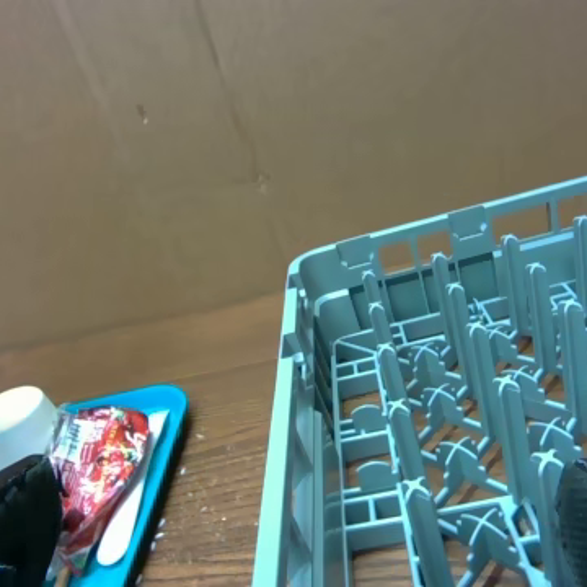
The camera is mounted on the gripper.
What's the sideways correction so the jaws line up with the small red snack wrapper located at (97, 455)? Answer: 6.2 inches left
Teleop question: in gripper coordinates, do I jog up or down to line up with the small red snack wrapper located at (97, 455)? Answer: Down
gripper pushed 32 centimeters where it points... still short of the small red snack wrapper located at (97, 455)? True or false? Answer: False
